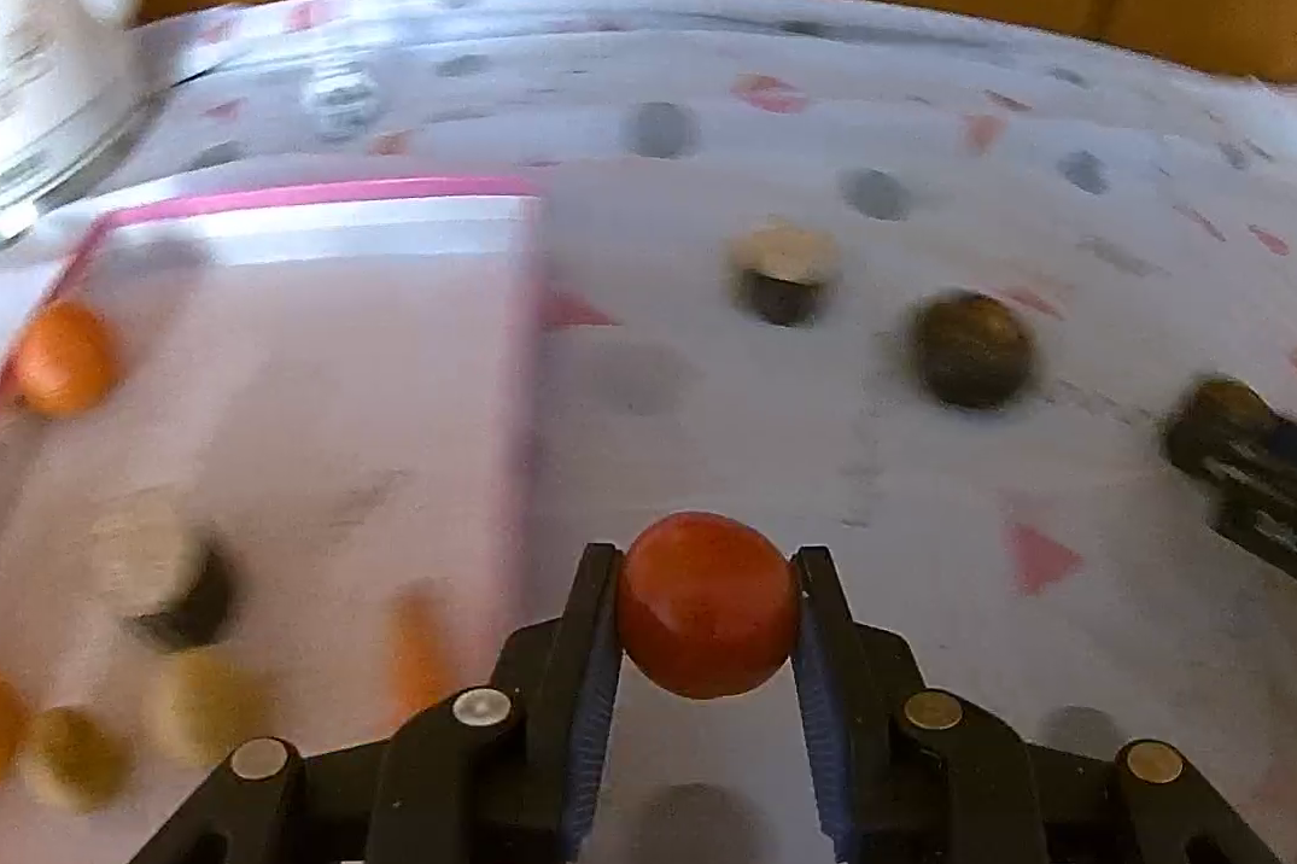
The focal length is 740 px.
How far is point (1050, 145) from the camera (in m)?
0.352
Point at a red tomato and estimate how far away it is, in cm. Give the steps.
Location: (705, 605)
Edges: (617, 605), (796, 605)
Apparent size = 796 - 617 = 179 px
Real size ≈ 2.6 cm
Depth = focal length × real size / apparent size = 740 × 2.6 / 179 = 10.7 cm
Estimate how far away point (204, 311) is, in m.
0.226
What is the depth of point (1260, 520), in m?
0.163
